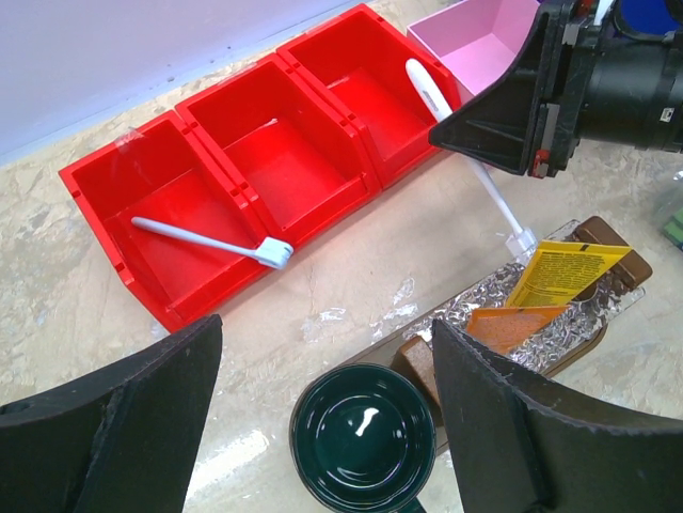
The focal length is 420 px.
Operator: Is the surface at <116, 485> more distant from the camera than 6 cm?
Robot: yes
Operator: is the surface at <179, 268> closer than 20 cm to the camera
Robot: no
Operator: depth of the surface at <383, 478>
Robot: 29.7 cm
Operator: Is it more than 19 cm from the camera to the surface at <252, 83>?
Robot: yes
